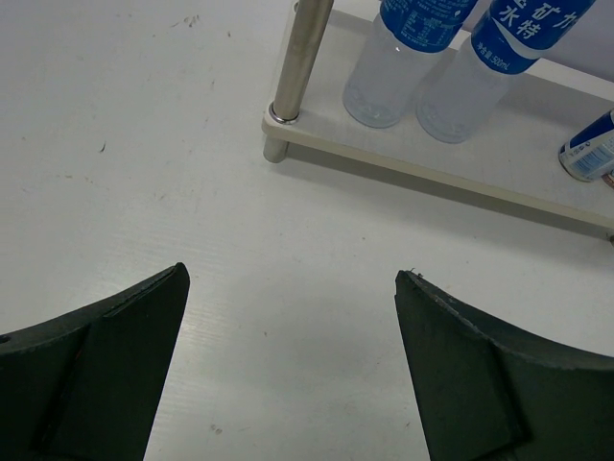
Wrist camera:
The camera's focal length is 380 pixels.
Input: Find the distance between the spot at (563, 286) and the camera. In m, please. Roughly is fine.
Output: About 0.43 m.
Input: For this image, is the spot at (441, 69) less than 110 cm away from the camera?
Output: Yes.
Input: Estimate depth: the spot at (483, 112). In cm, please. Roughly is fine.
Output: About 36 cm.
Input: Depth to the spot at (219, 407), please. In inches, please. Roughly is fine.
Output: About 12 in.
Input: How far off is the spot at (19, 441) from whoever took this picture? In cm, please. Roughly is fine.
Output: About 7 cm.
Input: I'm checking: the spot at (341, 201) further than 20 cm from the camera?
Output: Yes.
